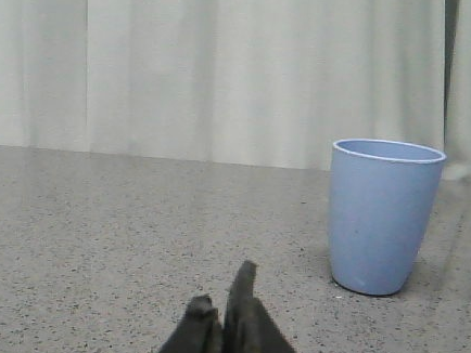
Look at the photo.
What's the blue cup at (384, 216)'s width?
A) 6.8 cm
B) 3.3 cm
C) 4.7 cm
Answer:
A) 6.8 cm
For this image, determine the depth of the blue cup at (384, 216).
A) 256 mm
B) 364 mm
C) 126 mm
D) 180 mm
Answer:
B) 364 mm
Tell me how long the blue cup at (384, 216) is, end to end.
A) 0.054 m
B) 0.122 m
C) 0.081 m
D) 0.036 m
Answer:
B) 0.122 m
